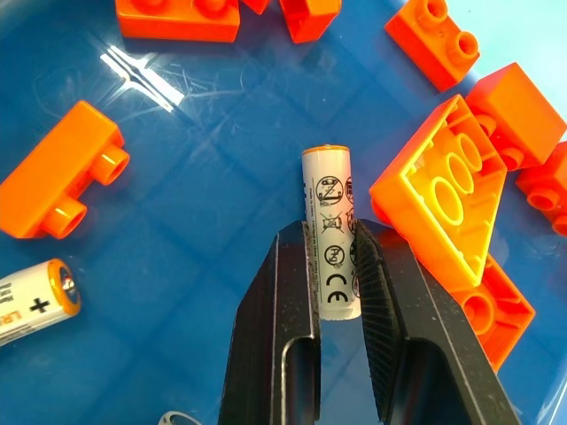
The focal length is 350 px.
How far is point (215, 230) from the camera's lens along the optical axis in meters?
0.11

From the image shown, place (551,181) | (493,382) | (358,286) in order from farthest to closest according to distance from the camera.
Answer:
(551,181) > (358,286) > (493,382)

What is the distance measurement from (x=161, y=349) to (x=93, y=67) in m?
0.08

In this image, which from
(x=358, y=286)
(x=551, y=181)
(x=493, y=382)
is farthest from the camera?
(x=551, y=181)

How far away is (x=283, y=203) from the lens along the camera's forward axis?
11.5 cm

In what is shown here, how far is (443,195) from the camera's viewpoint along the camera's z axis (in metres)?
0.10

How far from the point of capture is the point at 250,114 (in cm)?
11.5

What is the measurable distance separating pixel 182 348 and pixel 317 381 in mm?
52

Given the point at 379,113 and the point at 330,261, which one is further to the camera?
the point at 379,113

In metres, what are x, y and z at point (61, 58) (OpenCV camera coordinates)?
(-0.062, -0.044, 0.099)

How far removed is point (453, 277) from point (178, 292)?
78mm

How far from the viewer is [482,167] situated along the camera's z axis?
0.405ft

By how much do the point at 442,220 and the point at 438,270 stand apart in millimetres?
14

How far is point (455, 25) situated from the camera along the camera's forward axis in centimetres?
12.9

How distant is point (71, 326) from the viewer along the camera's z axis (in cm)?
9.3

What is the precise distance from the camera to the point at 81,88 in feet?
0.33

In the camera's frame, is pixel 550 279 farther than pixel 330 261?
Yes

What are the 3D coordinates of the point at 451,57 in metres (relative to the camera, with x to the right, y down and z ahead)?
(0.064, -0.058, 0.129)

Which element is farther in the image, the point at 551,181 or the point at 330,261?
the point at 551,181

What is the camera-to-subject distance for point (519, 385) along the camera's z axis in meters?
0.13

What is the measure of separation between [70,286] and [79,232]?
1.5cm

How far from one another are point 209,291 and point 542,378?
0.14 metres

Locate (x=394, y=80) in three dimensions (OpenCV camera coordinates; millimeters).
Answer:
(45, -52, 136)
